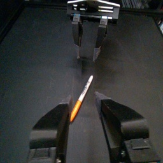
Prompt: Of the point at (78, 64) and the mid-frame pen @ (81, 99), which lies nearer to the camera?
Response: mid-frame pen @ (81, 99)

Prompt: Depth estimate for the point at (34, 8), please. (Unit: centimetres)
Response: 56.1

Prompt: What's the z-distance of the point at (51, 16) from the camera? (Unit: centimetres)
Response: 52.2

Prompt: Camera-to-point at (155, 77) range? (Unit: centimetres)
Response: 35.0

